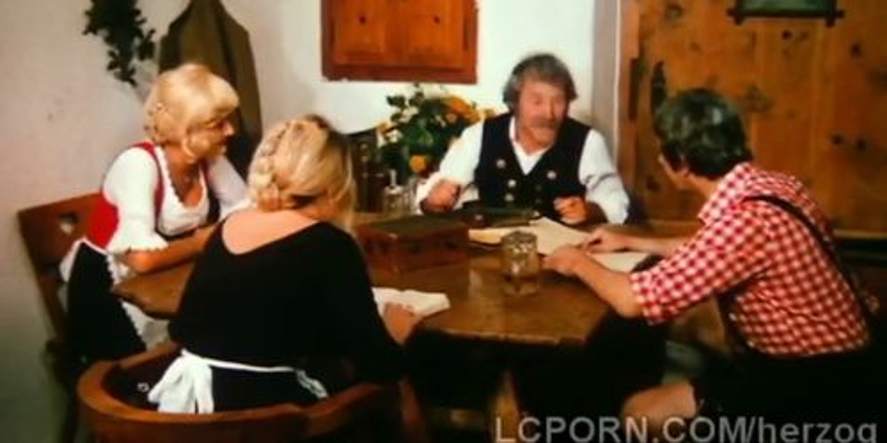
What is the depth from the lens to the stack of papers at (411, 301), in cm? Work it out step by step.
Edges: (374, 299), (450, 304)
Physical span across the line of sight ≈ 14.3 cm
Span in the image = sqrt((450 - 374)^2 + (304 - 299)^2) = 76 px
Focal length ≈ 1100 px
Distance from the camera = focal length * physical span / span in the image = 1100 * 14.3 / 76 = 207.0 cm
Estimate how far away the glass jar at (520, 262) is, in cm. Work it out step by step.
Edges: (518, 229), (524, 295)
Physical span across the line of sight ≈ 12.9 cm
Span in the image = sqrt((524 - 518)^2 + (295 - 229)^2) = 66 px
Distance from the camera = focal length * physical span / span in the image = 1100 * 12.9 / 66 = 215.0 cm
